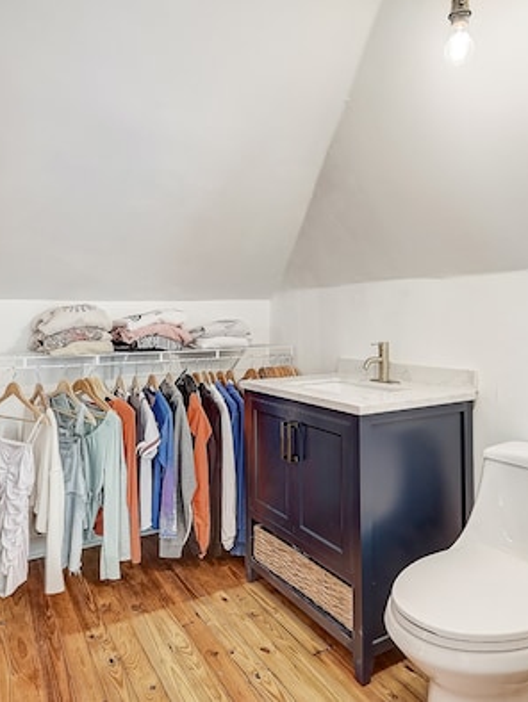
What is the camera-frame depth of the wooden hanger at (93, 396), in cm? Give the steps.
Edges: (76, 380), (110, 410)
True size across the line of sight ≈ 21.5 cm
Size in the image = √((110 - 76)² + (410 - 380)²) = 45 px
Focal length ≈ 530 px
Depth = focal length × true size / size in the image = 530 × 21.5 / 45 = 253.2 cm
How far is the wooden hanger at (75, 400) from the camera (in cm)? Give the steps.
Edges: (47, 397), (96, 418)
True size across the line of sight ≈ 24.6 cm
Size in the image = √((96 - 47)² + (418 - 397)²) = 53 px
Depth = focal length × true size / size in the image = 530 × 24.6 / 53 = 246.0 cm
